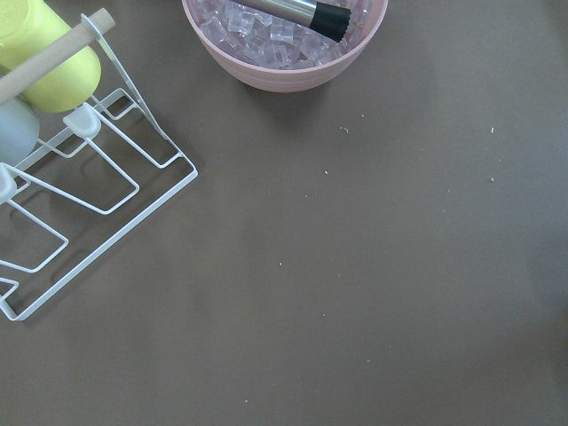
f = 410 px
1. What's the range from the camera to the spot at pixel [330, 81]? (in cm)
47.3 cm
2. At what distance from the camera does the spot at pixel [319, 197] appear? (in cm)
43.8 cm
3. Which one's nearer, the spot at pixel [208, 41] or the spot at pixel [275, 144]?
the spot at pixel [208, 41]
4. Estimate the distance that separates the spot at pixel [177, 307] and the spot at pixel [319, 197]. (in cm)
18.3 cm
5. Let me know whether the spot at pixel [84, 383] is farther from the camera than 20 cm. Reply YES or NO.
YES
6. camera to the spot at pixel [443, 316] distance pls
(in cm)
41.0 cm
